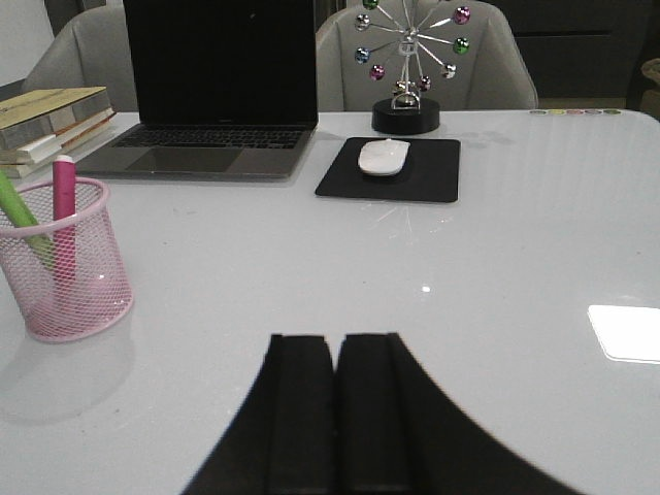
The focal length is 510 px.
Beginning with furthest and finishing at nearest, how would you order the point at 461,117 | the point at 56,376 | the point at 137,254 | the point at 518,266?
the point at 461,117 > the point at 137,254 > the point at 518,266 > the point at 56,376

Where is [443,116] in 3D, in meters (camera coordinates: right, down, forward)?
(0.193, -0.197, 0.840)

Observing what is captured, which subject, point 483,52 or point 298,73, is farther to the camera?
point 483,52

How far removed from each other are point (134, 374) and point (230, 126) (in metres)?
0.53

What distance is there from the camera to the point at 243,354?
367 millimetres

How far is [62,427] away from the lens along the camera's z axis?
318 mm

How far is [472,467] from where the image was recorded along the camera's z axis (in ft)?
0.23

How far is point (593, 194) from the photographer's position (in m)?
0.56

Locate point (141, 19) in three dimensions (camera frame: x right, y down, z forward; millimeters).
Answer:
(-286, -335, 792)

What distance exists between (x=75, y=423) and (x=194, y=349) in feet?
0.29

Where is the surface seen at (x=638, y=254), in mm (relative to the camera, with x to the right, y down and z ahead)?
(277, 16, 455)

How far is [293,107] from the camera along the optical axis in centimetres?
80.2

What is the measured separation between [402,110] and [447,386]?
20.64 inches

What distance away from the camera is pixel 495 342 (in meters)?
0.36

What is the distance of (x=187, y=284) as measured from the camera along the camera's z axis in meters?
0.45

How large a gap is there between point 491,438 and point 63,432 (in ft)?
1.04

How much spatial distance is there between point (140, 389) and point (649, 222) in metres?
0.48

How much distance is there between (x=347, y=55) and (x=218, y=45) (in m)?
0.31

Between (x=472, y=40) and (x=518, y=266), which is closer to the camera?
(x=518, y=266)

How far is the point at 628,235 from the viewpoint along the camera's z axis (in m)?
0.48

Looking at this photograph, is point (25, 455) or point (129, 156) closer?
point (25, 455)

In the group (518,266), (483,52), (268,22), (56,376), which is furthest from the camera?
(483,52)

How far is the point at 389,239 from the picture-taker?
497 millimetres
